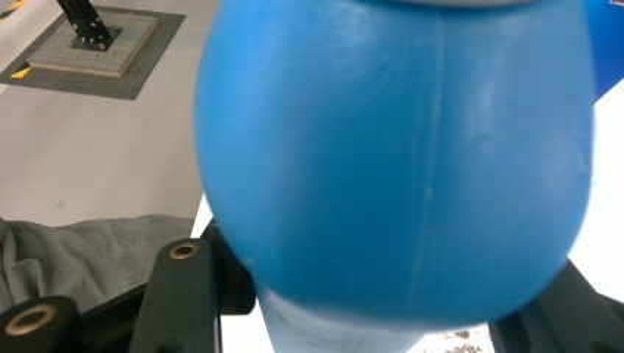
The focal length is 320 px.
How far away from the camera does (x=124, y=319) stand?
0.227ft

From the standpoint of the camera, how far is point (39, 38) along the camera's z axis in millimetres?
1365

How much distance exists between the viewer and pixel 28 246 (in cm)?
34.3

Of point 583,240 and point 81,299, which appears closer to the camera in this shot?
point 583,240

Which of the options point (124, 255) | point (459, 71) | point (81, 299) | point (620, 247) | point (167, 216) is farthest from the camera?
point (167, 216)

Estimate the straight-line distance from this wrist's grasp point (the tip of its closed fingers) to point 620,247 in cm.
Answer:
34.1

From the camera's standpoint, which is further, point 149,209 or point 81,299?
point 149,209

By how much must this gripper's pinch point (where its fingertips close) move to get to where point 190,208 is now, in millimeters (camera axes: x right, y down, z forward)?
(-377, 91, 862)

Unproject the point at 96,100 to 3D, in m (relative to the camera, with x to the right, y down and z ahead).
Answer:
(-0.805, -0.283, 1.189)

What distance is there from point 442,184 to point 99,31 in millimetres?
1609

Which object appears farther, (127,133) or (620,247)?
(127,133)

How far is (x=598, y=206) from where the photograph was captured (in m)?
0.321

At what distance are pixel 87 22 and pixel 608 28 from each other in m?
1.534

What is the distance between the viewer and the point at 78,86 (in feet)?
4.009

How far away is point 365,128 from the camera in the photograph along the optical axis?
46mm

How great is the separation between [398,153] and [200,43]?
1537 millimetres

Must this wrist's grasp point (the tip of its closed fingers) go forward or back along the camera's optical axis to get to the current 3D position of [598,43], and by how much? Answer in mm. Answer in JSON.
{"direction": "forward", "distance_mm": 148}

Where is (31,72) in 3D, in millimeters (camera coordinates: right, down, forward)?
(-1106, -410, 1257)

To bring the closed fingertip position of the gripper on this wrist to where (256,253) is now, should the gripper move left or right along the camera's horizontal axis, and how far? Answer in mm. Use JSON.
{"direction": "left", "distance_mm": 19}

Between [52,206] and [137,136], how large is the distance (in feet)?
1.077

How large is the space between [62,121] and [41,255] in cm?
103.2

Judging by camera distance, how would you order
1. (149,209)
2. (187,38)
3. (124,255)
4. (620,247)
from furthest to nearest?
(187,38) → (149,209) → (124,255) → (620,247)

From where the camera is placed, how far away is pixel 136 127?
112.7 centimetres

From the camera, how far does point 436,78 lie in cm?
4.4

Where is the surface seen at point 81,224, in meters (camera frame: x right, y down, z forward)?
(-0.277, 0.058, 0.382)

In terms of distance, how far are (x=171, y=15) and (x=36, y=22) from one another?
60.2 cm

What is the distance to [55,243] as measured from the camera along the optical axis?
0.351 meters
